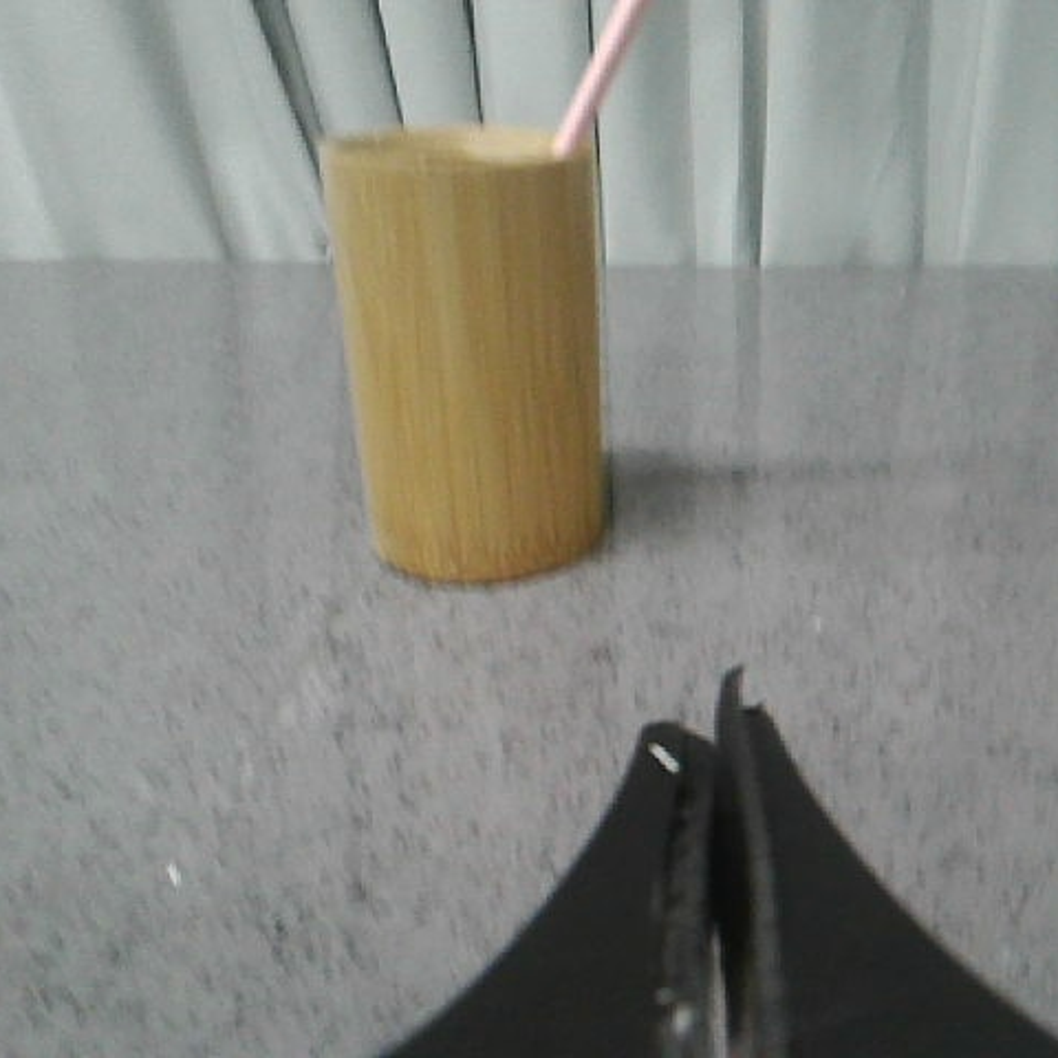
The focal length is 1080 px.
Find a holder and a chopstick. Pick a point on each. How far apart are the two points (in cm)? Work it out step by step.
Holder: at (466, 353), depth ≈ 31.9 cm
Chopstick: at (600, 76), depth ≈ 32.5 cm
Difference in the image plane ≈ 9.2 cm
Depth difference = 32.5 − 31.9 = 0.6 cm
Total distance = √(difference in the image plane² + depth difference²) = √(9.2² + 0.6²) = 9.2 cm
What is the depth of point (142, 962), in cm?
21.8
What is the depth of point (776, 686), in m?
0.301
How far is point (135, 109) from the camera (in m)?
0.720
